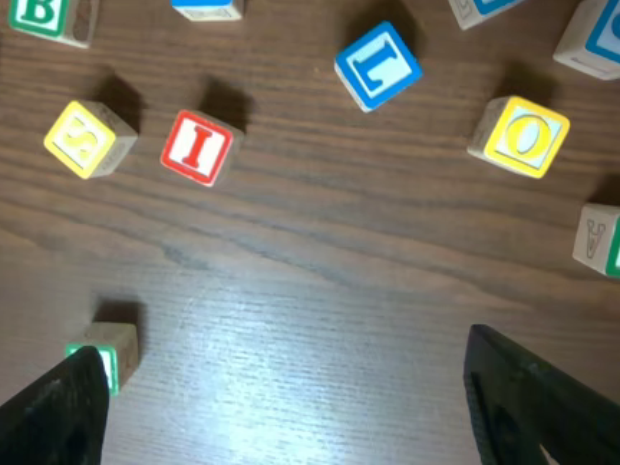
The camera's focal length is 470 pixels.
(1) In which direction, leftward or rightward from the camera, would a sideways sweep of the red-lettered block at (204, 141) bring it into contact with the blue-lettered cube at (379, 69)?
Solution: Rightward
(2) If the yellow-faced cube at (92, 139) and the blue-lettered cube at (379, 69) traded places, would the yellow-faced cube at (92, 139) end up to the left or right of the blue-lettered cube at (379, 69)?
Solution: Right
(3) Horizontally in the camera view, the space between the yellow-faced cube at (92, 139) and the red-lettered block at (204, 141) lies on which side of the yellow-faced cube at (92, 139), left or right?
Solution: Right
